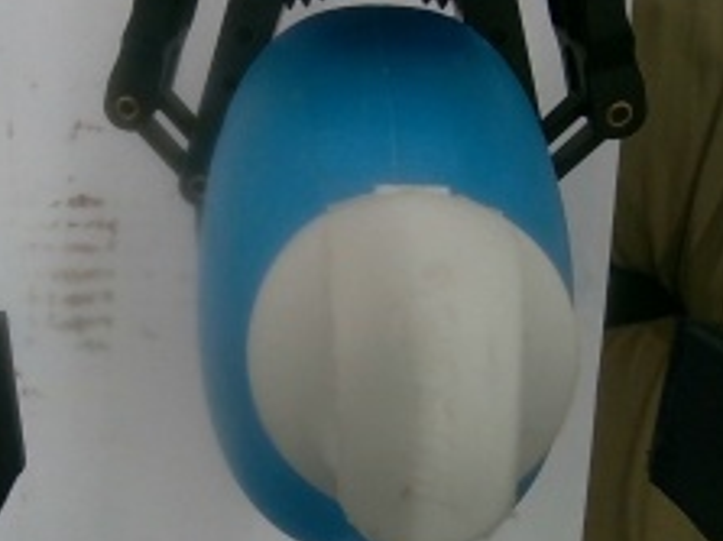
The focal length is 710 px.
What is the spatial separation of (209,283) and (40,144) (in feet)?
0.83

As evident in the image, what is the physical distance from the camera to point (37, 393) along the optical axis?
1.006ft

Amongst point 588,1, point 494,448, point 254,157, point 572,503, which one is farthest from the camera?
point 572,503

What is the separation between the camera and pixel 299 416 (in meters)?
0.07

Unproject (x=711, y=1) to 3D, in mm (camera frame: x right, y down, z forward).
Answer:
(189, -147, 419)

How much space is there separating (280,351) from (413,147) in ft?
0.09

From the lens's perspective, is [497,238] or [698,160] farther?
[698,160]

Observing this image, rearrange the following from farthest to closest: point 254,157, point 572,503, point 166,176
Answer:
point 572,503 > point 166,176 > point 254,157

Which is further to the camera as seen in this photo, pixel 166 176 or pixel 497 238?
pixel 166 176

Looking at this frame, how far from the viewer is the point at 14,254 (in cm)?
30.5

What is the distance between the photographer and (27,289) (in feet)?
1.00

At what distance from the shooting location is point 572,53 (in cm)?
14.7

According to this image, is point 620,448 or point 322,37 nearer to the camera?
point 322,37

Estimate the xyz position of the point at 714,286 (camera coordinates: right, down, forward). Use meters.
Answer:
(0.196, 0.010, 0.425)

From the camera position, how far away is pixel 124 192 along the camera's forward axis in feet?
1.02

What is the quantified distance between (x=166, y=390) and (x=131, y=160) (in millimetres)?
106

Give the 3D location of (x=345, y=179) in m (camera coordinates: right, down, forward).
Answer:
(-0.002, -0.010, 0.079)

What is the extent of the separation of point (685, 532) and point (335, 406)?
0.42 m

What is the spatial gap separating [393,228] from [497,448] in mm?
22

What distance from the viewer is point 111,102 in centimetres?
13.7

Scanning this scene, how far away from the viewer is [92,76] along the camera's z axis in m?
0.31

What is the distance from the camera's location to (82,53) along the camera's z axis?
0.31 m
